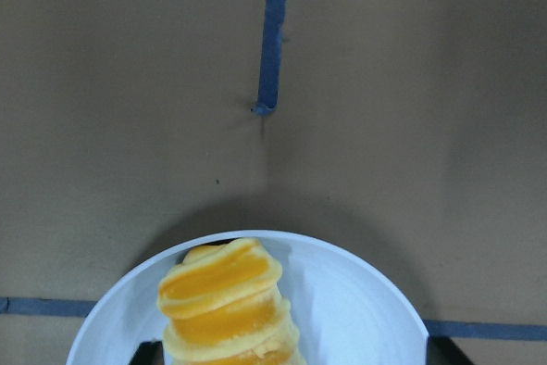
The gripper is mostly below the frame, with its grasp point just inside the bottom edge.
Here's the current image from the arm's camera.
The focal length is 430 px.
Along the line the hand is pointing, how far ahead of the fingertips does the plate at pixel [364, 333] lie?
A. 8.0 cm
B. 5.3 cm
A
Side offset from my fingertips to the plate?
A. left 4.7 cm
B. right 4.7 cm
B
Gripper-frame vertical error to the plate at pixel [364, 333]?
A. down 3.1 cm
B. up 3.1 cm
A
